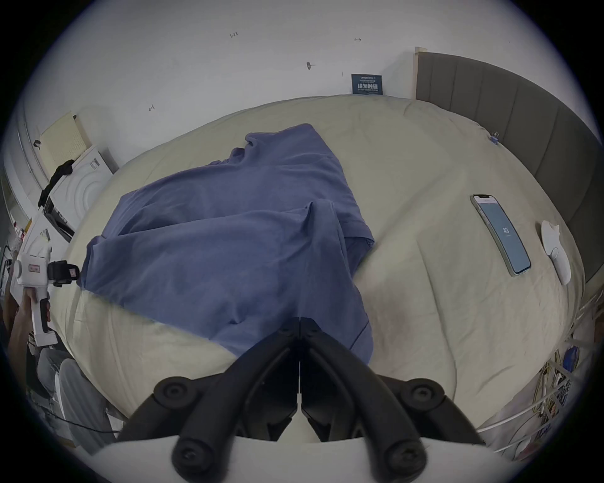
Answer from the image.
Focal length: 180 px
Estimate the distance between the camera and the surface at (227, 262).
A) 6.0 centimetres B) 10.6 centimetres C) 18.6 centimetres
C
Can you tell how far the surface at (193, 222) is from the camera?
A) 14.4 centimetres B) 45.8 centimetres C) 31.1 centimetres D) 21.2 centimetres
D
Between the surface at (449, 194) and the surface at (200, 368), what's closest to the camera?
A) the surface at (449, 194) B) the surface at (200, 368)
B
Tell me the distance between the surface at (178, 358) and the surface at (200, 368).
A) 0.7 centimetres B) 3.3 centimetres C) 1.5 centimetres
B
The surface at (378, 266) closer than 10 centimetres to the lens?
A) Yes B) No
B
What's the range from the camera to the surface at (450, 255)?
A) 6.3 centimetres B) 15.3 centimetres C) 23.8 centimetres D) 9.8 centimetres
B
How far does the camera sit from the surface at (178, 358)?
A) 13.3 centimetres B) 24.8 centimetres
A
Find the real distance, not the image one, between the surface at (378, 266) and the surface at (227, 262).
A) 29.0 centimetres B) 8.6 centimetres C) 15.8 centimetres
C
